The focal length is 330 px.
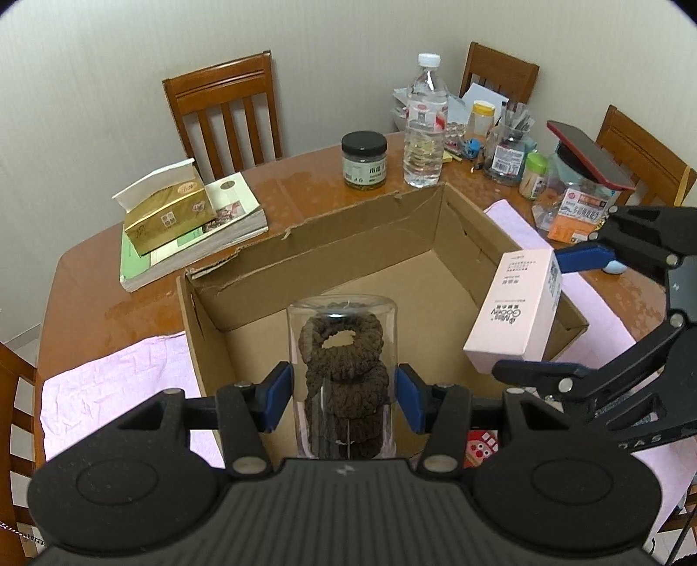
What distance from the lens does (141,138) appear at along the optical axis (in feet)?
2.996

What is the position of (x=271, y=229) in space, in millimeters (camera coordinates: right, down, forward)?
(-108, -92, 460)

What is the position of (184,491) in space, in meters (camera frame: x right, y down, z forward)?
(-0.030, 0.037, 0.046)

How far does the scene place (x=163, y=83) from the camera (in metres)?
0.788

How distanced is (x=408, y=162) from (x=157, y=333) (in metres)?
0.445

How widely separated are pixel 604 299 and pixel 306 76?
118.3 cm

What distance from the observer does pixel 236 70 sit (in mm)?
859

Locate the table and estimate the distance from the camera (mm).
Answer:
(305, 183), 529 mm

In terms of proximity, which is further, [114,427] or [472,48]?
[472,48]

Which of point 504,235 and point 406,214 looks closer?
point 504,235

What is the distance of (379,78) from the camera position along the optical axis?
112.8cm

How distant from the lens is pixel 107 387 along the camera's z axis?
300mm

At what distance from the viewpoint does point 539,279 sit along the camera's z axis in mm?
161

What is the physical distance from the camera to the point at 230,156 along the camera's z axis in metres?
1.102

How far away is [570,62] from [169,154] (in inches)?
59.67

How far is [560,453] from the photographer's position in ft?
0.171

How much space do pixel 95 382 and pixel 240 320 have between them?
0.705 ft

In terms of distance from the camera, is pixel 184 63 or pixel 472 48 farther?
pixel 472 48
